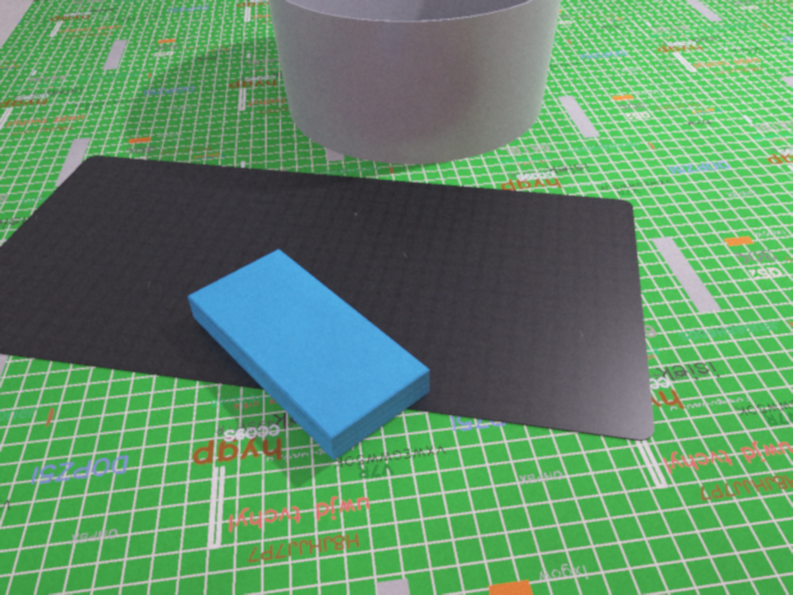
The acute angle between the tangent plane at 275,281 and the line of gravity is 90 deg.
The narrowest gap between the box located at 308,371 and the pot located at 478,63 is 13.9 cm.
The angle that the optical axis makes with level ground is 42 deg.
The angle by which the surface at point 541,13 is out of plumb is 2 deg.
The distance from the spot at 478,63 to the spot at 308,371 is 25.8 cm.
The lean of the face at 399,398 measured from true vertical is 1 deg.
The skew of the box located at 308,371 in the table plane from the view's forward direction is 40 deg.
